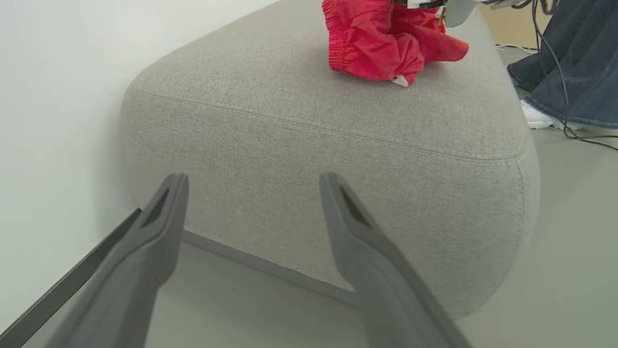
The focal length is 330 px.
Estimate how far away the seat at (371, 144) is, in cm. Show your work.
Physical span ≈ 52.2 cm
Endpoints: (125, 93), (539, 180)
Span in pixels = √((539 − 125)² + (180 − 93)²) = 423 px
Distance = focal length × physical span ÷ span in pixels = 330 × 52.2 ÷ 423 = 40.7 cm
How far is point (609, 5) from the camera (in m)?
0.791
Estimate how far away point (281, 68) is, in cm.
43.8
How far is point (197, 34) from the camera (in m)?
0.704
